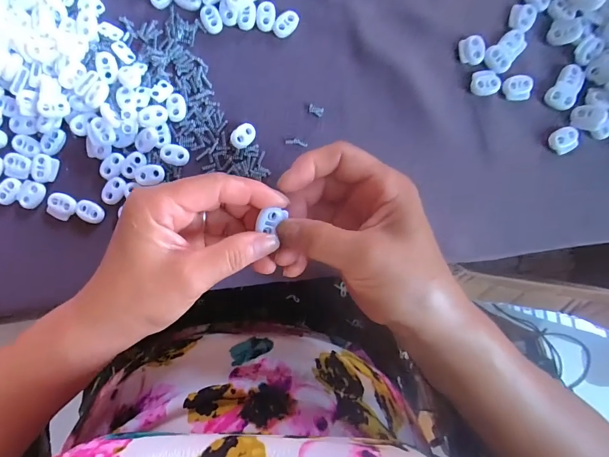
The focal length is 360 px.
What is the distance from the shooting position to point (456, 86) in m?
0.310

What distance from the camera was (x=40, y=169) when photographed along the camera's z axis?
26.0 centimetres

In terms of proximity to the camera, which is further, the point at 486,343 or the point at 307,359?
the point at 307,359

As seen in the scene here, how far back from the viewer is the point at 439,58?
31.0 cm

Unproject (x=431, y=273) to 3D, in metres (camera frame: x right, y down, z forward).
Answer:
(0.069, 0.025, 0.207)

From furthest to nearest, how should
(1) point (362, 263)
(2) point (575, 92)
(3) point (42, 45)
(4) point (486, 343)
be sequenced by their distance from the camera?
1. (2) point (575, 92)
2. (3) point (42, 45)
3. (4) point (486, 343)
4. (1) point (362, 263)

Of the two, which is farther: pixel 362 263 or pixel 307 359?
pixel 307 359

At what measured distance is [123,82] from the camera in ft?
0.861

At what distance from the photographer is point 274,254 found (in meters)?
0.226

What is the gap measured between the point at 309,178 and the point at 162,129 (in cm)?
13.5

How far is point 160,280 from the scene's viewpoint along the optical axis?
0.185 metres

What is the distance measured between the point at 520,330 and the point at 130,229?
0.707 metres

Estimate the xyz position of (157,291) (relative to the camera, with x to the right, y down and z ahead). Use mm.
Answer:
(-80, 34, 185)

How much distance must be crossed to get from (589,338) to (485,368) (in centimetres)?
218.2

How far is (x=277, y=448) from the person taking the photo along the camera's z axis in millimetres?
165

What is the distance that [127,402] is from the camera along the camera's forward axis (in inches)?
9.99

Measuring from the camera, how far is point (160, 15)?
0.907ft

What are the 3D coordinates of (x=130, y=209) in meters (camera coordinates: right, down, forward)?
(-0.096, -0.010, 0.186)

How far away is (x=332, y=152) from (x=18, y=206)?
25.0 cm

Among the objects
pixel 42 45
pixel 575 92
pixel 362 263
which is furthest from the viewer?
pixel 575 92

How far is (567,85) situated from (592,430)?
0.253 meters

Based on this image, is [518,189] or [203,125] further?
[518,189]

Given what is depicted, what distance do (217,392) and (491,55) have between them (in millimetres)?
330
